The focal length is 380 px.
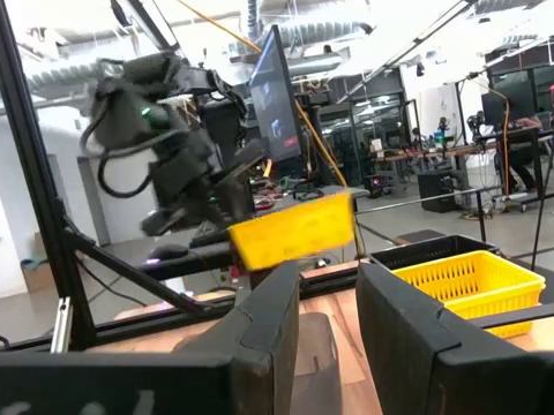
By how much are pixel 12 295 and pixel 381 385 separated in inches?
205.63

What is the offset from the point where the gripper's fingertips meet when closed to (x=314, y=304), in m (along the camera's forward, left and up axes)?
(0.604, -0.056, -0.167)

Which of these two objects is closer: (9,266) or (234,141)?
(234,141)

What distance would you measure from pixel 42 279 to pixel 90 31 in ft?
8.858

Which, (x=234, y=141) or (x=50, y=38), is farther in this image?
(x=50, y=38)

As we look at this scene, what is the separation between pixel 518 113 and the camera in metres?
3.741

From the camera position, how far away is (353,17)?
163.33 inches

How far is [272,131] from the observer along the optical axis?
1308 millimetres

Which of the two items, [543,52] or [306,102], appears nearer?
[306,102]

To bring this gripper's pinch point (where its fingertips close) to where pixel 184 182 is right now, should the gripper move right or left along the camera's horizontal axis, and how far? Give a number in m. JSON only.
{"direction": "left", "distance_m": 0.123}

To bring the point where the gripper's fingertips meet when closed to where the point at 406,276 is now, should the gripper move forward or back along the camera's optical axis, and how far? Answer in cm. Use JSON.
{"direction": "forward", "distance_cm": 36.7}

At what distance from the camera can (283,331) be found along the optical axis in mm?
69

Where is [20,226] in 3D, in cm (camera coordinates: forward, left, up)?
(426.0, 283.6, -21.1)

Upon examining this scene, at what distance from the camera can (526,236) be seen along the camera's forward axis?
3043mm

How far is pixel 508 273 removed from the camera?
426 mm

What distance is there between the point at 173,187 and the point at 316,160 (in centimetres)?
109.2

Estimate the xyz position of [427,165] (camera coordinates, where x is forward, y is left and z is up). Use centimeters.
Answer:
(464.4, -191.3, 53.4)

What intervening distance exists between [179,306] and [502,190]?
3.759m

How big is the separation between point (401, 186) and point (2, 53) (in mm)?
4857

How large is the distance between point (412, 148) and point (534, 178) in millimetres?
1593

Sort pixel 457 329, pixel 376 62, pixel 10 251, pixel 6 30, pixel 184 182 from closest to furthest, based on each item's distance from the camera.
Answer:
pixel 457 329
pixel 184 182
pixel 6 30
pixel 10 251
pixel 376 62

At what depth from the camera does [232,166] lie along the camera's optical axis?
0.459 m

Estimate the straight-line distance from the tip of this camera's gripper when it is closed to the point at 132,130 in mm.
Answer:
358

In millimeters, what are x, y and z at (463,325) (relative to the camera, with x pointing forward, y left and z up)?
(66, -34, -22)

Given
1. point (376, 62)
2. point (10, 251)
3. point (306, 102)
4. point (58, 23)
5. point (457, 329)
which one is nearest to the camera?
point (457, 329)

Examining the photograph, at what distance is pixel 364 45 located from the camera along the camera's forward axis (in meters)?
4.843

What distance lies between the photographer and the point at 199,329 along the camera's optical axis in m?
0.716
